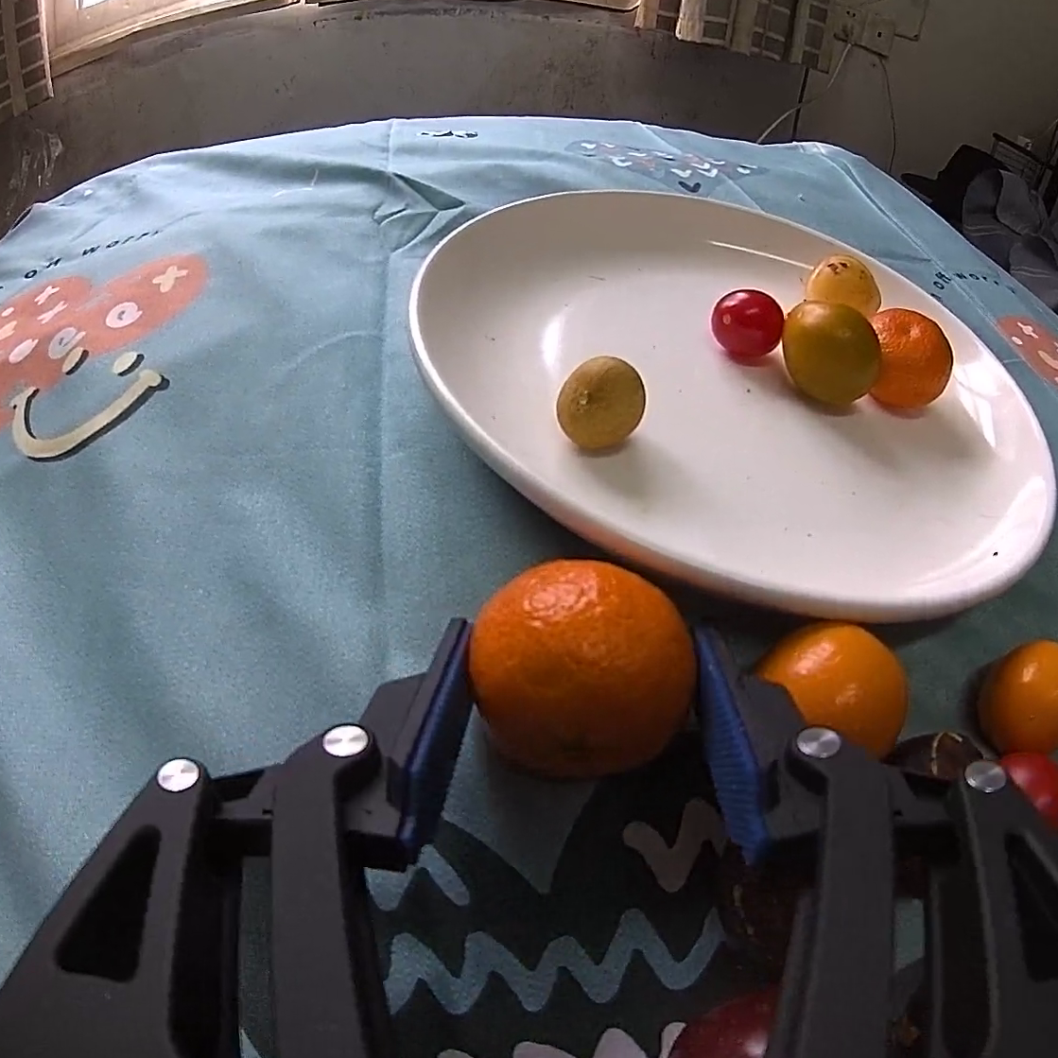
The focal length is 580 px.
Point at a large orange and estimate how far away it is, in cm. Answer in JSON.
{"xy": [582, 667], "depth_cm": 9.8}
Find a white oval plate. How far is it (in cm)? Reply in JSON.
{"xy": [770, 537], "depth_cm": 16.6}
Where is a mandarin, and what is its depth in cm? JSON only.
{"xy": [913, 359], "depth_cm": 20.5}
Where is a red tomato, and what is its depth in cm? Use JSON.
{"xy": [746, 321], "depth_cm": 21.4}
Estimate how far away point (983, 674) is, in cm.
14.3
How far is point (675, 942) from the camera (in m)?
0.094
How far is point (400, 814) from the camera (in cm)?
6.7
